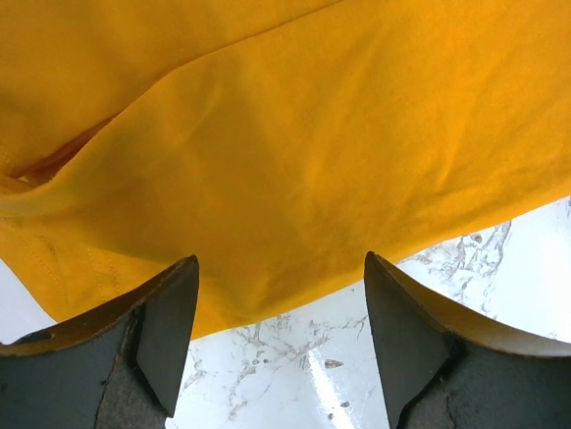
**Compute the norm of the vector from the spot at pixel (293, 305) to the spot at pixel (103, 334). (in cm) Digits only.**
12.3

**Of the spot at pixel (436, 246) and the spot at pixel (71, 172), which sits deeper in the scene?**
spot at pixel (436, 246)

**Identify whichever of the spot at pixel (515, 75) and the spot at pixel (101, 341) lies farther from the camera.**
spot at pixel (515, 75)

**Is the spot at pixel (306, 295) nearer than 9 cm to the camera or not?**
nope

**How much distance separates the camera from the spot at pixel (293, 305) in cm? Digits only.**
18.9

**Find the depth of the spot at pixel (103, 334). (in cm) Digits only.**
7.5

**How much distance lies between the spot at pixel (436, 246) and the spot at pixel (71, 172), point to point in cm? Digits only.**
16.7

